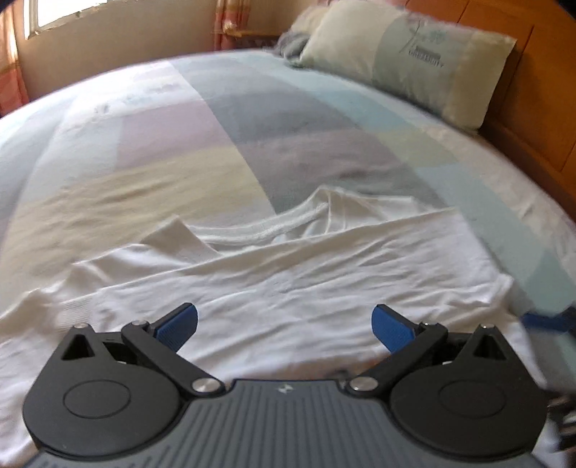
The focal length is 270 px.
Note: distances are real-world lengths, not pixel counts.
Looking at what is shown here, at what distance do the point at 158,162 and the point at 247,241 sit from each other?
18.4cm

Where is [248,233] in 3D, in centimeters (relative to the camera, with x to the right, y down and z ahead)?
(-3.4, -0.9, 24.4)

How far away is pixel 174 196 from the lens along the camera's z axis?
271mm

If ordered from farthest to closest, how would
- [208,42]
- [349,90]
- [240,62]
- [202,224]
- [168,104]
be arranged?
[208,42] > [240,62] > [349,90] > [168,104] > [202,224]

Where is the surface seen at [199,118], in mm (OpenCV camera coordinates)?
(-147, -213, 408)

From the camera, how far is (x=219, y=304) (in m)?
0.191

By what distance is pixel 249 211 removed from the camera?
0.871 feet

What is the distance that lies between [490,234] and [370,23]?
2.431ft

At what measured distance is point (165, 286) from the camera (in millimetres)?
194

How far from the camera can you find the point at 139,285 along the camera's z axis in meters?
0.190

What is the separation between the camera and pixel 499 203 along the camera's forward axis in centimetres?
35.8

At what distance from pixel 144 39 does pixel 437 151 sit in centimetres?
210.8

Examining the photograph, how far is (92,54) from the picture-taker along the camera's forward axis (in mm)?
1205

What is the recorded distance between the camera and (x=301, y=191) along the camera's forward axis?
0.969 ft

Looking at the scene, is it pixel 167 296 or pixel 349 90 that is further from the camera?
pixel 349 90

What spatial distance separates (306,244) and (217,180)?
0.441 ft

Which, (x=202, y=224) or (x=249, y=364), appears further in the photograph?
(x=202, y=224)

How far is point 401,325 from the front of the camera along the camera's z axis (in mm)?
112

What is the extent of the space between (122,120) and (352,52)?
68.4 cm

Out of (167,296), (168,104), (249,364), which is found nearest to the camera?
(249,364)

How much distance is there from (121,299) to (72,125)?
1.609 feet

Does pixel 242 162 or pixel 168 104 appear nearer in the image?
pixel 242 162

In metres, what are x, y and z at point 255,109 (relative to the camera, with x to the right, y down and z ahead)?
(-0.057, -0.246, 0.450)
